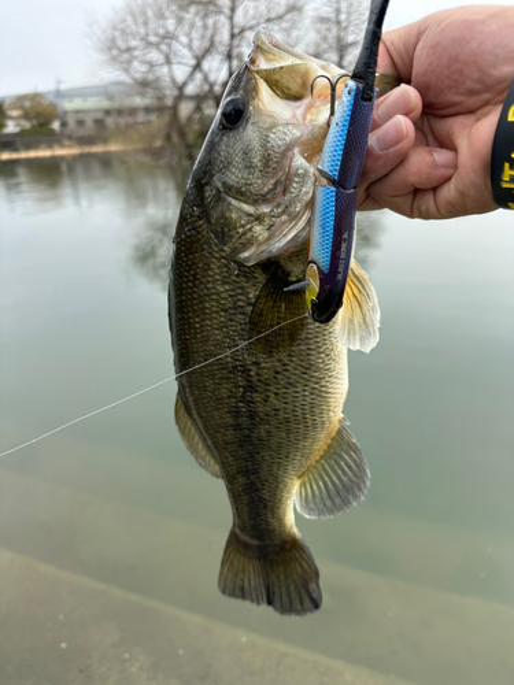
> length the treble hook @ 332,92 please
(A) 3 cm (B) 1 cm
A
